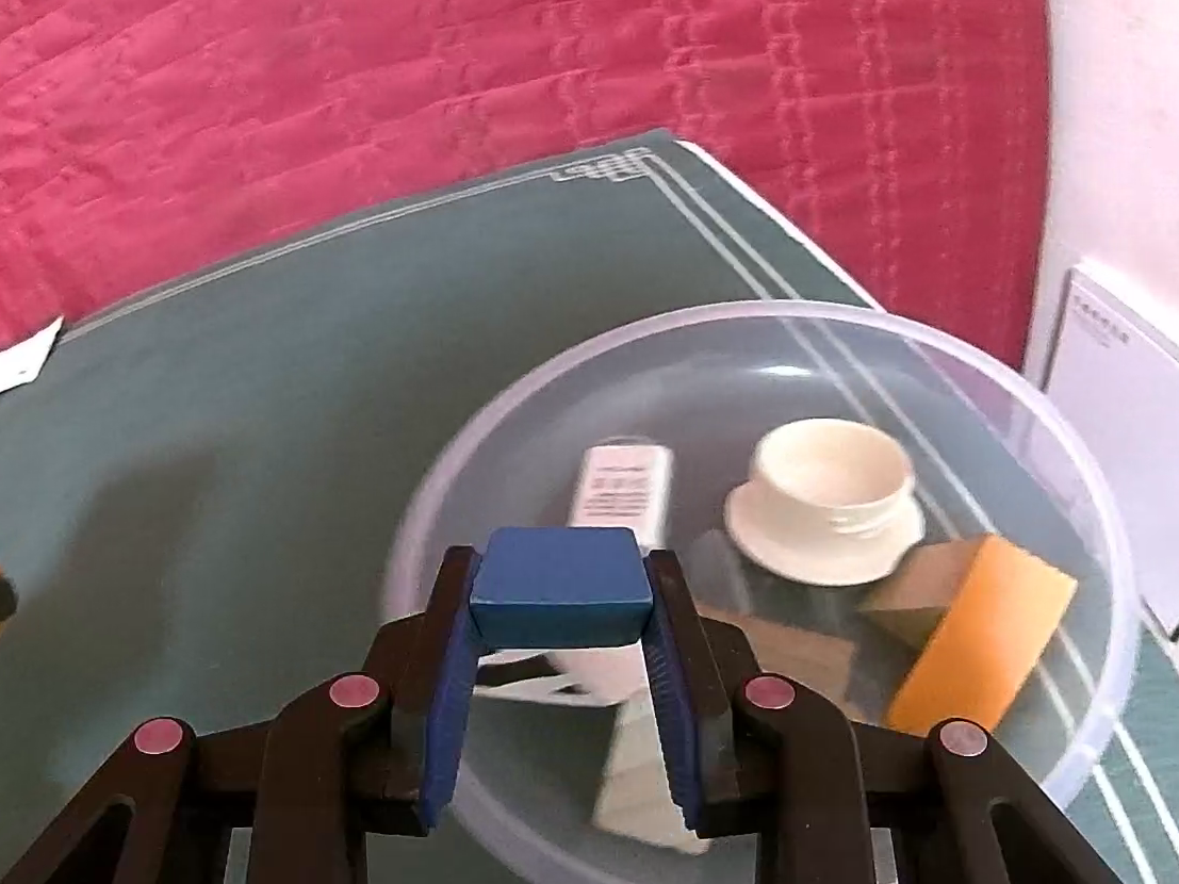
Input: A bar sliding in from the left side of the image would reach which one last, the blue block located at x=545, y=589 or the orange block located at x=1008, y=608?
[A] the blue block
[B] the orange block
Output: B
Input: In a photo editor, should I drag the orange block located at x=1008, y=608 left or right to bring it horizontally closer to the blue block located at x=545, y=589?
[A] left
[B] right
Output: A
